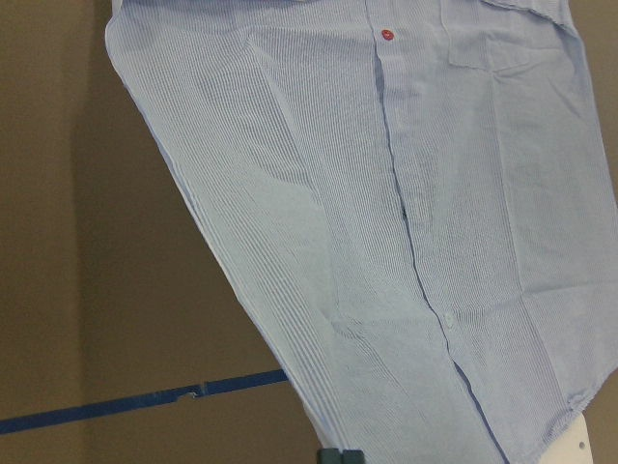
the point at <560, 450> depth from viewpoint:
43.9 centimeters
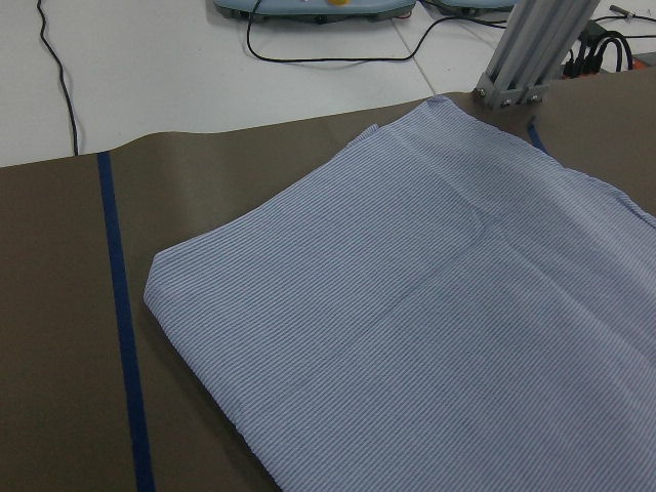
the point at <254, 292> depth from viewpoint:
35.4 centimeters
